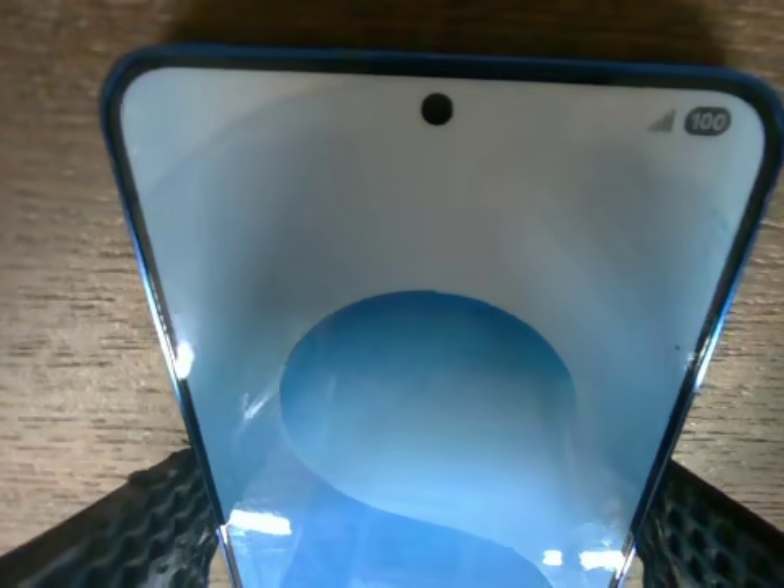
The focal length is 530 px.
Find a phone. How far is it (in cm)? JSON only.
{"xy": [445, 229], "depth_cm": 6.2}
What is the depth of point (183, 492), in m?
0.088
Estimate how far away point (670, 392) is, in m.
0.072
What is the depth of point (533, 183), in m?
0.058
